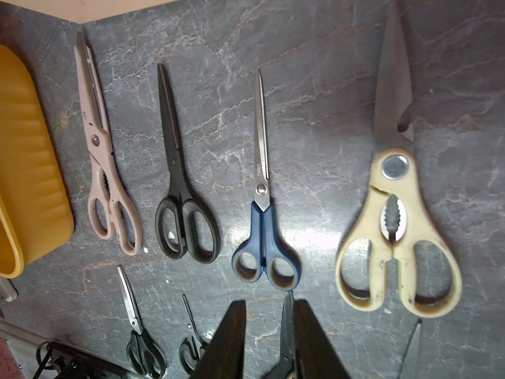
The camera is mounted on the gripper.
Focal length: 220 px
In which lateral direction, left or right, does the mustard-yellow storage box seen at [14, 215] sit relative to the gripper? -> Left.
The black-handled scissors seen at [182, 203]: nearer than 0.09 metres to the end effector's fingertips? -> Nope.
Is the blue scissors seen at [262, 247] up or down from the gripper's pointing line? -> Down.
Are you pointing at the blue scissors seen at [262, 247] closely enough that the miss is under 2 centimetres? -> Nope.
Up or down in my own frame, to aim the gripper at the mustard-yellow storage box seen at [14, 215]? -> Down.
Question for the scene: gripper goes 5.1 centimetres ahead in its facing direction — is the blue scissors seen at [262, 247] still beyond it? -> Yep.
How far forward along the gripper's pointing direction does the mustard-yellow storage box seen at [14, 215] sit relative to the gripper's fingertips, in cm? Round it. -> 12 centimetres.
